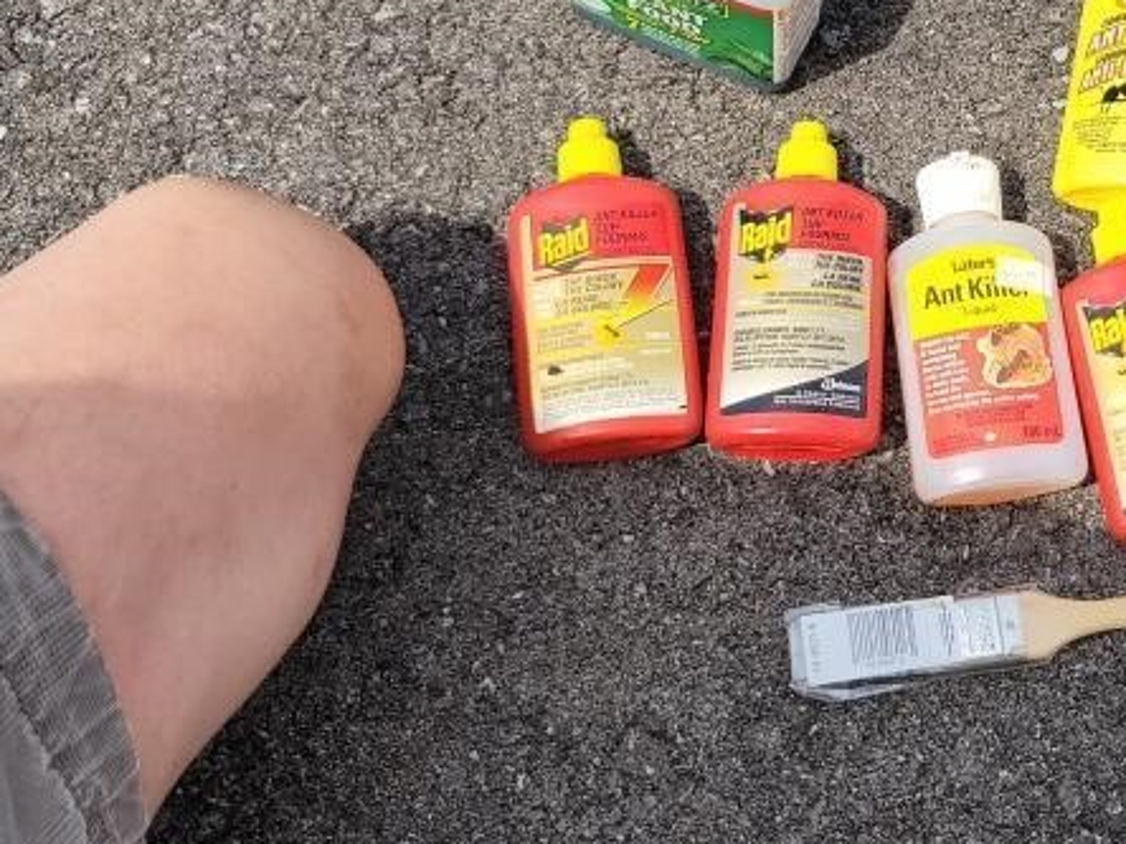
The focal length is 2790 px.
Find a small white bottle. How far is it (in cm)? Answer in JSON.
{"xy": [982, 348], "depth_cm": 93.8}
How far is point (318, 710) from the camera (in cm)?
93.3
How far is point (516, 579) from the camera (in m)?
0.955
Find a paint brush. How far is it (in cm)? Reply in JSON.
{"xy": [1023, 627], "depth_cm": 94.3}
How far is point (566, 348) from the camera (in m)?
0.935
